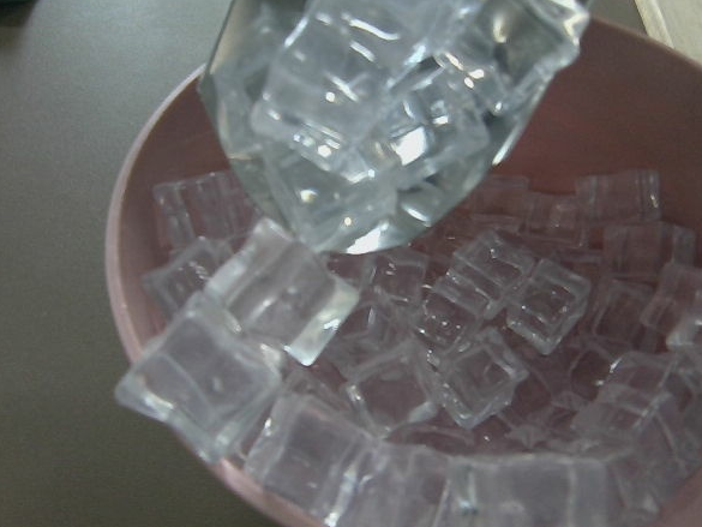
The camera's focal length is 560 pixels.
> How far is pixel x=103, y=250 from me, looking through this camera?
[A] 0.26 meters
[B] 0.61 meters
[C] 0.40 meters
[A] 0.26 meters
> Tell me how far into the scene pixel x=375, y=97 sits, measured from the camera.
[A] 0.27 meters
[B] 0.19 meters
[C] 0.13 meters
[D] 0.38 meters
[C] 0.13 meters
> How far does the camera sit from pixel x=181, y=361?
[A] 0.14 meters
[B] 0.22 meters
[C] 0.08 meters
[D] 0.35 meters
[A] 0.14 meters
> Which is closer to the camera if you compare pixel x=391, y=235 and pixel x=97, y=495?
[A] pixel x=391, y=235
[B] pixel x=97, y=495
[A] pixel x=391, y=235
